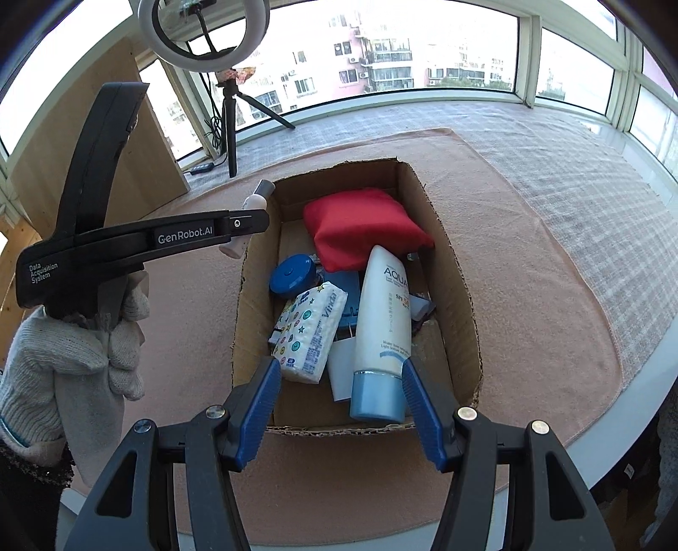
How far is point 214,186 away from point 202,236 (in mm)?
416

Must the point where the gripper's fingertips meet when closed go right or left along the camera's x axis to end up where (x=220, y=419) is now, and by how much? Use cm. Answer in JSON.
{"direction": "left", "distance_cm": 4.0}

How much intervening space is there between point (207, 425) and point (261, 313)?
172 mm

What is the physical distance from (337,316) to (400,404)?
0.080m

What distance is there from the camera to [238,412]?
0.251ft

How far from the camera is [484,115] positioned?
452mm

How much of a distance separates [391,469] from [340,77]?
0.728 metres

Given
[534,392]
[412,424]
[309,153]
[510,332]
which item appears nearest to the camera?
[412,424]

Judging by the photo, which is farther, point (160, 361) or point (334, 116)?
point (334, 116)

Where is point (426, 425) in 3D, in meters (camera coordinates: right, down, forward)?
(0.029, 0.045, 0.079)

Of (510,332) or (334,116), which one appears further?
(334,116)

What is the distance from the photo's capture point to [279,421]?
20.6cm

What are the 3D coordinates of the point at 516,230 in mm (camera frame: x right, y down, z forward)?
(220, -80, 268)

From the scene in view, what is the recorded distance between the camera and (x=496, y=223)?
27.8 centimetres

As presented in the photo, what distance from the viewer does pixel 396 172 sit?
276 millimetres

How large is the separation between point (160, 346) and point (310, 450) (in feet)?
0.753

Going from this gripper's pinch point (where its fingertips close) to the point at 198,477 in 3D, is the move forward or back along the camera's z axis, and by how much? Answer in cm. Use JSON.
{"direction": "back", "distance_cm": 8.2}

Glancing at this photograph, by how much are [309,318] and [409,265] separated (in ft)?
0.424

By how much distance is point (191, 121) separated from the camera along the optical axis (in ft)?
1.360

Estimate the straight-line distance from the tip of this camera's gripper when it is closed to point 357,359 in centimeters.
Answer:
4.3

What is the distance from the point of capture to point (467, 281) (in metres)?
0.247

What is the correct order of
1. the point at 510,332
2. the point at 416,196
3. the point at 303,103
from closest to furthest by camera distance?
the point at 510,332
the point at 416,196
the point at 303,103

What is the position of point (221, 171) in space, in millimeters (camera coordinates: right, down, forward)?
(-251, -260, 466)

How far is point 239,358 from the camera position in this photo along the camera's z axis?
18.2 centimetres

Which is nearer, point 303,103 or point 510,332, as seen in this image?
point 510,332

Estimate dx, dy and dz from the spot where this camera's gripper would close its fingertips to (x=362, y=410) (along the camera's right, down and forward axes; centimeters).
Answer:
(1.2, 3.4, 1.8)

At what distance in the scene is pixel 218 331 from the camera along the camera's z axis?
0.268 metres
